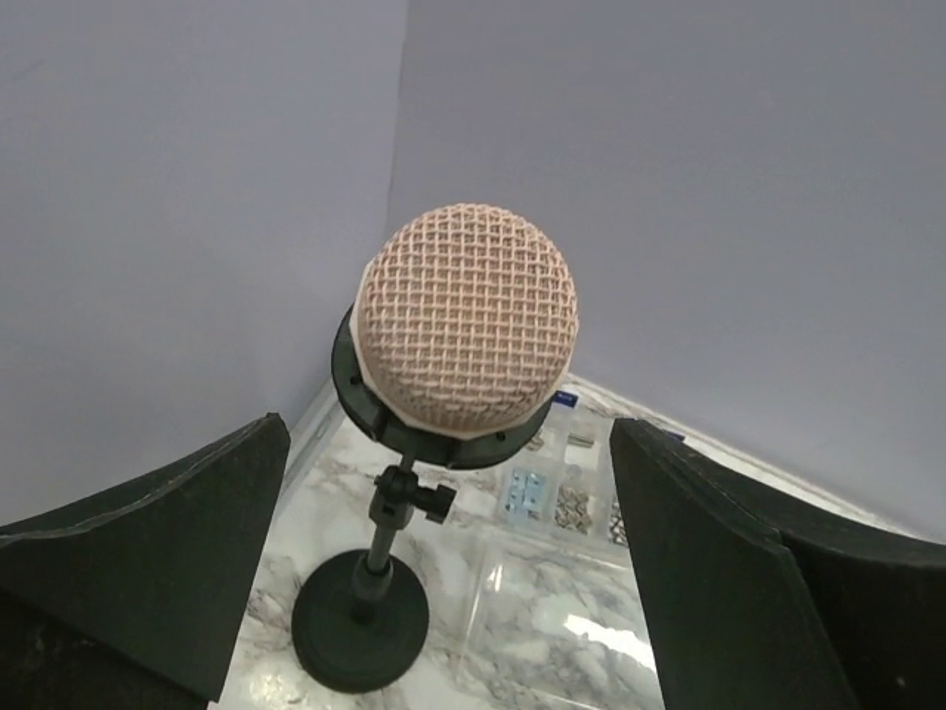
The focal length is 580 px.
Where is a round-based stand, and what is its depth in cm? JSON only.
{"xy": [349, 654], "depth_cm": 44.5}
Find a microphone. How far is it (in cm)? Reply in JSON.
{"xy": [451, 354], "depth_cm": 10.6}
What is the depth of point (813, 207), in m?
0.433
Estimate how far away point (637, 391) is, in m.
0.656
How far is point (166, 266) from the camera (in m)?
0.302
